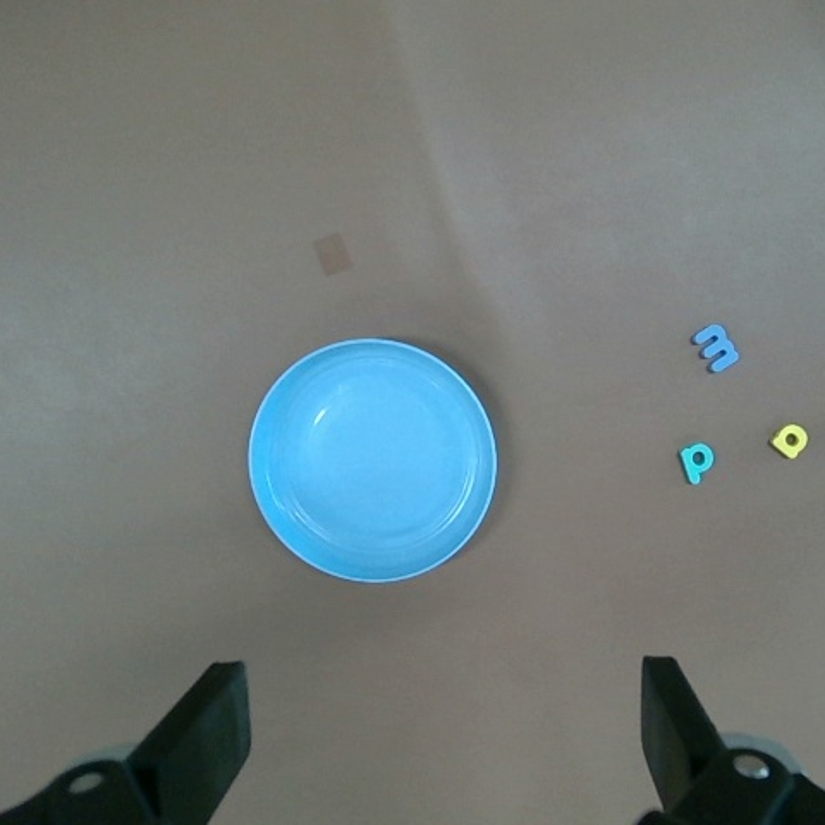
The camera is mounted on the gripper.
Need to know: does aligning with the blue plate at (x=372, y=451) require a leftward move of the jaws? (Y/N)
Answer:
Y
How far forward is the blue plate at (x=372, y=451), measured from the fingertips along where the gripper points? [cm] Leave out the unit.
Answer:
38.6
